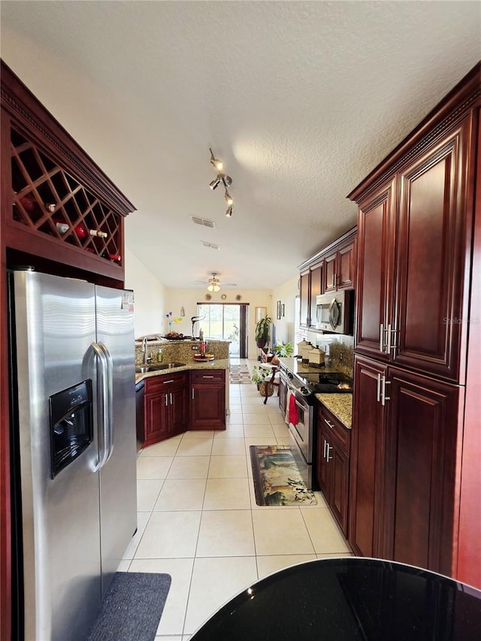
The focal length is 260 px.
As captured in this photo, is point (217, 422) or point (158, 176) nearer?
point (158, 176)

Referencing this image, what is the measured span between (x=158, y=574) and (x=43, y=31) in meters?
2.88

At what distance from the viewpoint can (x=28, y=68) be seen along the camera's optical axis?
1253mm

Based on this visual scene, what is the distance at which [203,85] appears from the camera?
129 cm

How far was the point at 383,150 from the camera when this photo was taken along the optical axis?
1.58 meters

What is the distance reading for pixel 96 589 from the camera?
4.54 feet

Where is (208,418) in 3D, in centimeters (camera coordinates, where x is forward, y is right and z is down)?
(376, -46, 141)

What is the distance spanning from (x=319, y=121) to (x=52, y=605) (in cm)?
257

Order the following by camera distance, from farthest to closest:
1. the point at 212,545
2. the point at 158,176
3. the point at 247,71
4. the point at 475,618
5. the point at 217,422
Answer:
the point at 217,422 → the point at 158,176 → the point at 212,545 → the point at 247,71 → the point at 475,618

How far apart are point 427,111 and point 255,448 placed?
11.0 feet

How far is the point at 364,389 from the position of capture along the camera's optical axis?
158 cm

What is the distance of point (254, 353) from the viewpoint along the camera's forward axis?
9.21 m

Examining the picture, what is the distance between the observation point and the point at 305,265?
397 cm

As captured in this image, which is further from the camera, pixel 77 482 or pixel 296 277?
pixel 296 277

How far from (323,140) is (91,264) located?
158 centimetres

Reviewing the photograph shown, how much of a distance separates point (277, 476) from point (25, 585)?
217cm

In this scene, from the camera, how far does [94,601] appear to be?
1358 millimetres

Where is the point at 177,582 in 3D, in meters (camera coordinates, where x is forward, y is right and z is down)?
(1.62, -0.39, 1.62)

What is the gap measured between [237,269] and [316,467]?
4835 mm

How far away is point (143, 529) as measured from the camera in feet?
6.66

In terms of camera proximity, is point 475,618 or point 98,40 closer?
point 475,618

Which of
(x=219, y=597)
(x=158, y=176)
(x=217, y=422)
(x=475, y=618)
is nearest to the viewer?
(x=475, y=618)

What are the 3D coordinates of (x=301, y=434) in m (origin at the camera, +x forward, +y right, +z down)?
(2.65, 0.61, 1.16)
